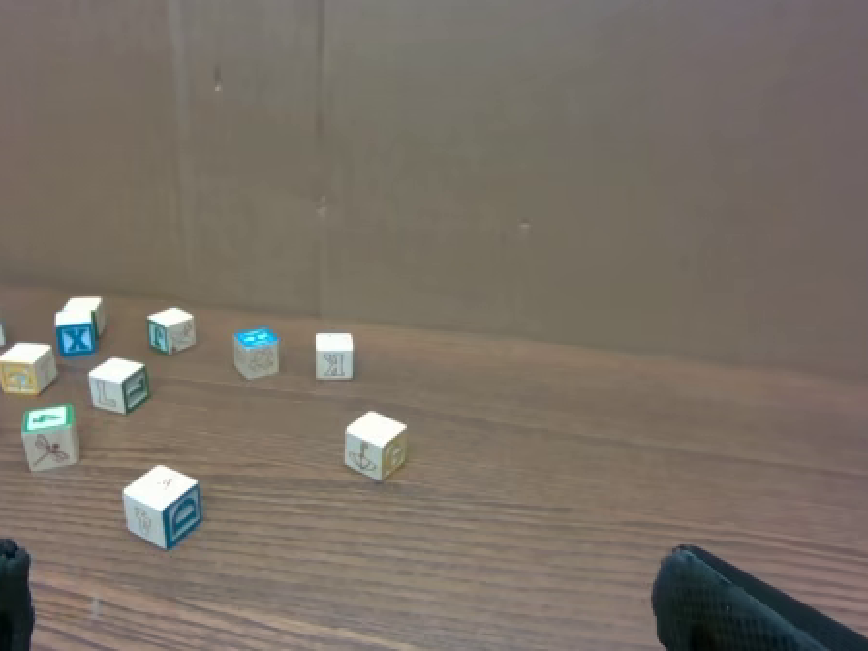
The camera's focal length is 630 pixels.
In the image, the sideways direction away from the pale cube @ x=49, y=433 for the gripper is right.
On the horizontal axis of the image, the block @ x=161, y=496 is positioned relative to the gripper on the left.
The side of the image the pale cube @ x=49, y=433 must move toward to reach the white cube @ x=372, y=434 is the right.
